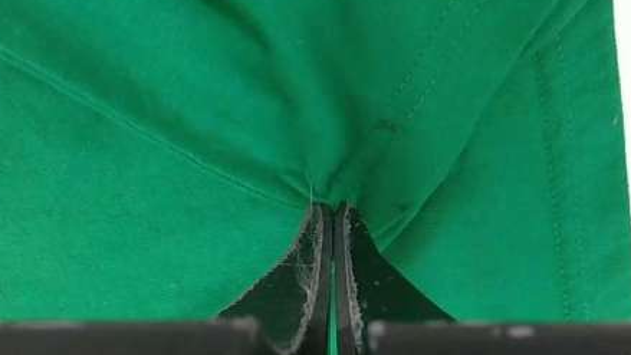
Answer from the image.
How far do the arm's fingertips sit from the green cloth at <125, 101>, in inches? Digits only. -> 2.5
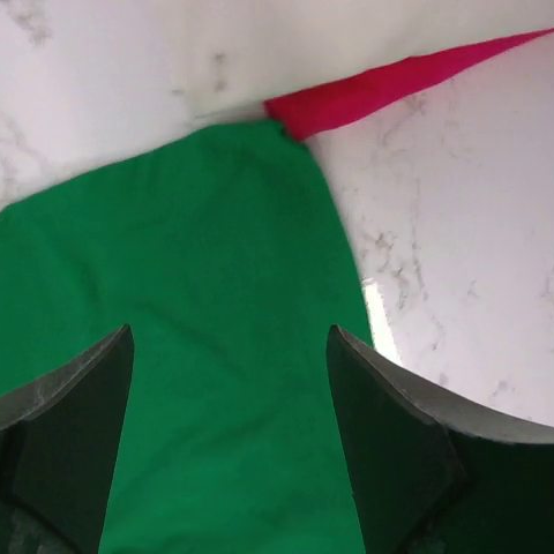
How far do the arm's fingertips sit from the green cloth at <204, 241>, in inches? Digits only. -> 4.9
